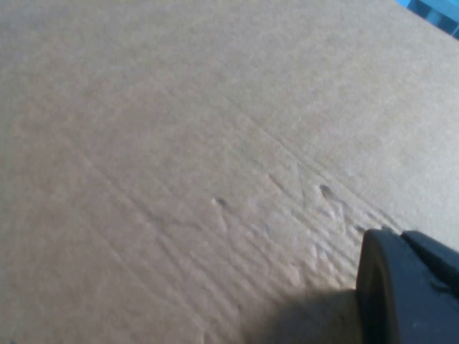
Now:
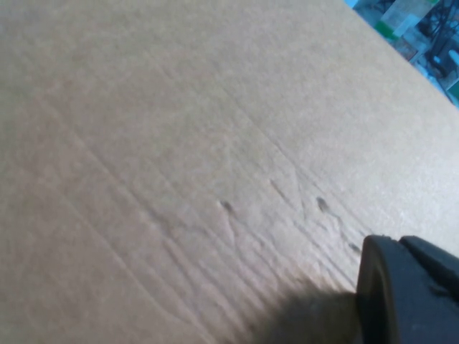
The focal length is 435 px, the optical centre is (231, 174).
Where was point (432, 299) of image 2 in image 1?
on the gripper
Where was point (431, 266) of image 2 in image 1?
on the gripper
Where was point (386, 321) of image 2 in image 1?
on the gripper
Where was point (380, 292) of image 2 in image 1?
on the gripper
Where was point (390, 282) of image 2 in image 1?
on the gripper
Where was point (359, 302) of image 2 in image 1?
on the gripper
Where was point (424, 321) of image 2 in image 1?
on the gripper
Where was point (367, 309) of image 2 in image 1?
on the gripper
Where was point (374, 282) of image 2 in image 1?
on the gripper
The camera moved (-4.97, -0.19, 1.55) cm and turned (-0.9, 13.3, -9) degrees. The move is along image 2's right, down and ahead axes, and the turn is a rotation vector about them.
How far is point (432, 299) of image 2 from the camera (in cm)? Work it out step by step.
Same point in image 1: it moves with the camera, so can't triangulate
Depth ≈ 8.4 cm
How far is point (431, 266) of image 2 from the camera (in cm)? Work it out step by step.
Same point in image 1: it moves with the camera, so can't triangulate
Depth ≈ 9.7 cm
